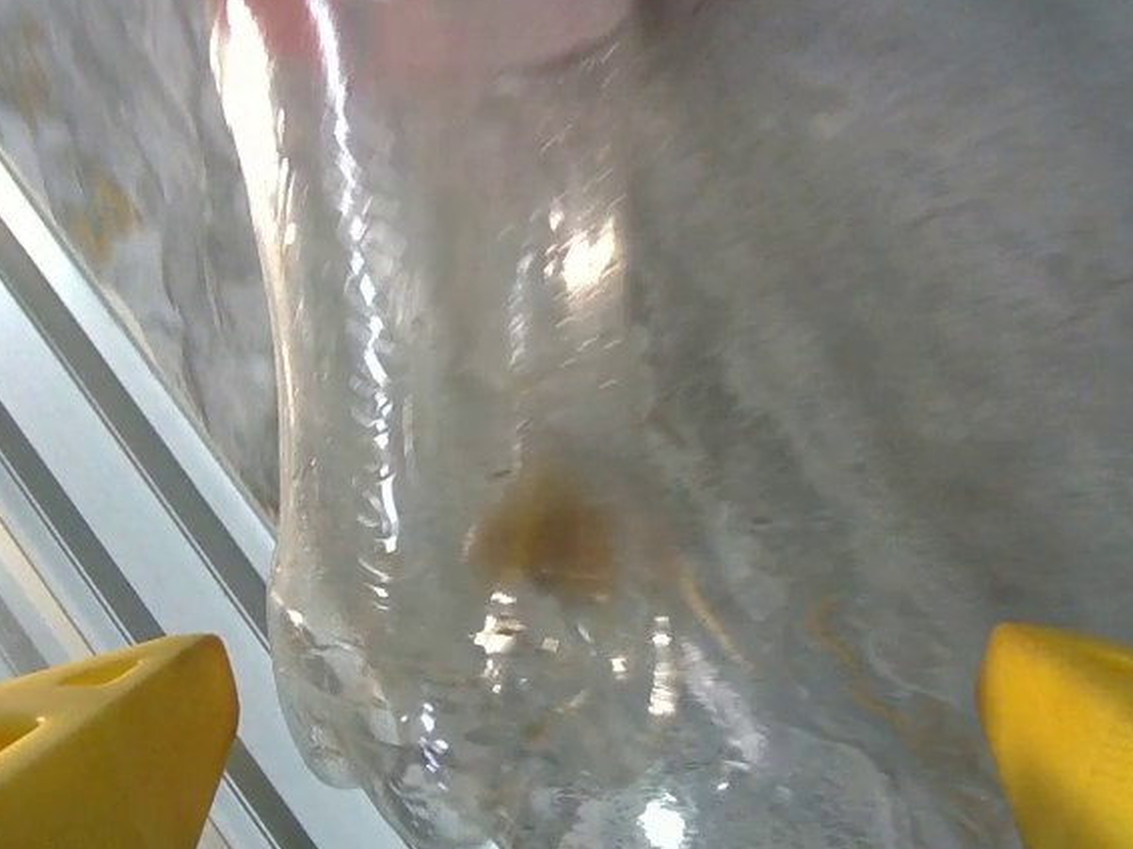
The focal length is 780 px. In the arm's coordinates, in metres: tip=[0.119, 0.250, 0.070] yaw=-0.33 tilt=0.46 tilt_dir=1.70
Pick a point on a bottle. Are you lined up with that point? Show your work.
Bottle: at (421, 51)
Going straight down, the gripper lands at: (670, 549)
Gap right in the image ~ -0.025 m
Gap up in the image ~ 0.078 m
Image right, in the arm's axes = (cos(yaw), sin(yaw)) = (cos(-0.33), sin(-0.33)) = (0.946, -0.324)
Image up, in the arm's axes = (-sin(yaw), cos(yaw)) = (0.324, 0.946)
Move = gap right * image right + gap up * image up = -0.025 * (0.946, -0.324) + 0.078 * (0.324, 0.946) = (0.002, 0.082) m
New position = tip + move = (0.119, 0.250) + (0.002, 0.082) = (0.121, 0.332) m
Length of the move = sqrt(0.002**2 + 0.082**2) = 0.082 m
Lined up (within 0.02 m)? 0.082 >= 0.02, so no
